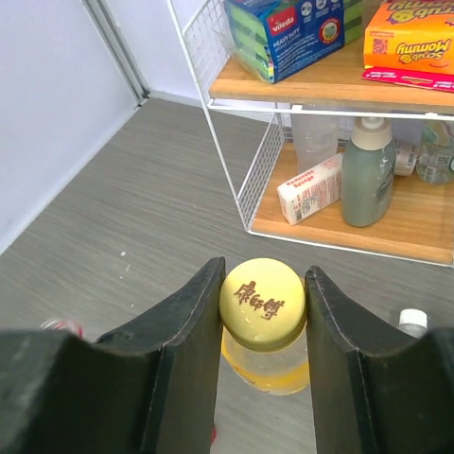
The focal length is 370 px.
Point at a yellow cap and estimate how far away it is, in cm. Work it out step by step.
Pixel: (263, 317)
Edge pixels: (262, 258), (262, 350)
Size in pixels = 350 − 258 = 92 px
Real size ≈ 3.0 cm
Distance = focal length × real size / size in pixels = 370 × 3.0 / 92 = 12.1 cm
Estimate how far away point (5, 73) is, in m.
0.621
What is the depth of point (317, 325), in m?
0.102
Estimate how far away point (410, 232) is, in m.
0.520
